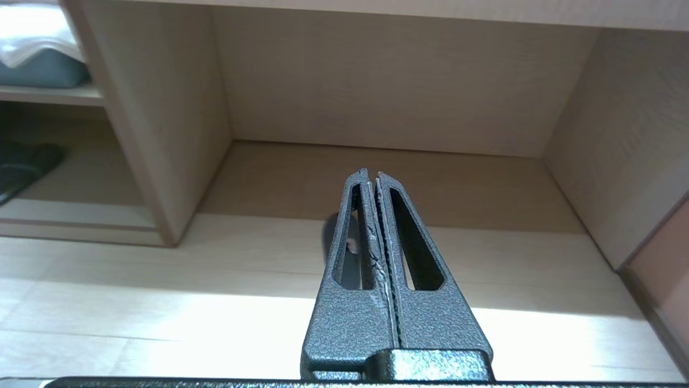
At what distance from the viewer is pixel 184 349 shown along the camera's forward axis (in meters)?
0.726

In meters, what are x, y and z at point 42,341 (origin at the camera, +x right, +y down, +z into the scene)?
(-0.640, 0.311, 0.724)

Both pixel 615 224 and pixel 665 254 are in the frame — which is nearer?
pixel 665 254

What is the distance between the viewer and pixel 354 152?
1275mm

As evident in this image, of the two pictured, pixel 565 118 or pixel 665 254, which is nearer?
pixel 665 254

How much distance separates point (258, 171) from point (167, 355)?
0.618 meters

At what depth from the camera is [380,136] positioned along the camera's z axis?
1.265 metres

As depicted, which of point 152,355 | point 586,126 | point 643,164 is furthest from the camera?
point 586,126

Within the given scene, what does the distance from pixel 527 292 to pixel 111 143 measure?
4.310 feet

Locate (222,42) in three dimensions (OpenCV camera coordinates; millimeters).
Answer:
(-388, -476, 1085)

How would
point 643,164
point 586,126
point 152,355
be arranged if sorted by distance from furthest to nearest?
point 586,126 → point 643,164 → point 152,355

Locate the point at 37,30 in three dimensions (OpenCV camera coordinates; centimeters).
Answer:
(-55.4, -29.3, 61.9)

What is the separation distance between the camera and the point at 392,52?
3.542 feet

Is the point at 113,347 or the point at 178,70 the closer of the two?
the point at 113,347

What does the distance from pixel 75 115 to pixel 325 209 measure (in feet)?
3.178

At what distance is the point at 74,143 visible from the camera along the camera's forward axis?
1.127 meters

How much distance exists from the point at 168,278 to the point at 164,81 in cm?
47.2

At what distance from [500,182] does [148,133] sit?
1046mm

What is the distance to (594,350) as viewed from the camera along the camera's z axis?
2.476 feet

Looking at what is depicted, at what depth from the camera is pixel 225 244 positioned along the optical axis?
939 mm

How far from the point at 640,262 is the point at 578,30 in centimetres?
65.6

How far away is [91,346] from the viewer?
721mm

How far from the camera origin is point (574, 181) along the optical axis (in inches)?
42.96
